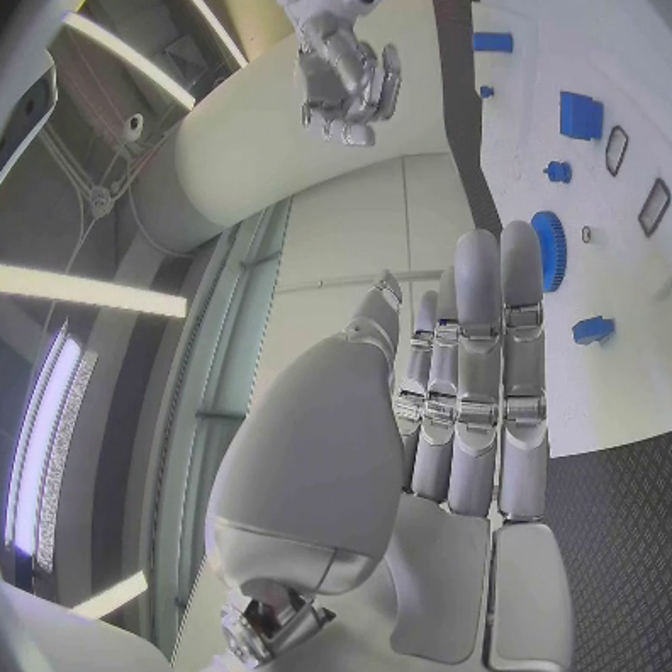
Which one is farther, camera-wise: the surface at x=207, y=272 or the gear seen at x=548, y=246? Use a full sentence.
As for the surface at x=207, y=272 and the gear seen at x=548, y=246, the farther away is the surface at x=207, y=272.
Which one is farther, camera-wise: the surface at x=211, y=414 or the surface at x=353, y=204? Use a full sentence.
As for the surface at x=211, y=414 and the surface at x=353, y=204, the farther away is the surface at x=211, y=414.
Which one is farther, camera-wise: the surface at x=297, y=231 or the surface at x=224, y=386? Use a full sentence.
As for the surface at x=297, y=231 and the surface at x=224, y=386, the farther away is the surface at x=224, y=386.
